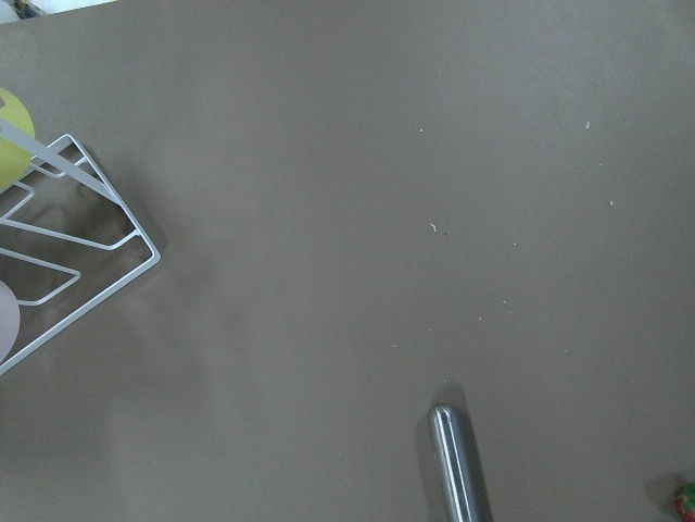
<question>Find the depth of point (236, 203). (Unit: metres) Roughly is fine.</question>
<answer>0.43 m.</answer>
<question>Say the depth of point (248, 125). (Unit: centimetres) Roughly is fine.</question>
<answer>44 cm.</answer>
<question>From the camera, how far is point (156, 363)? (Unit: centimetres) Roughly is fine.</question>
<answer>41 cm.</answer>
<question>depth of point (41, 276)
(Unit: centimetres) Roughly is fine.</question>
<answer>42 cm.</answer>
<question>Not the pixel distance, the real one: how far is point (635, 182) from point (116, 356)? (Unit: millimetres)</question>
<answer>460 mm.</answer>
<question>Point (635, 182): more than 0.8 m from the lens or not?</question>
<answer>No.</answer>
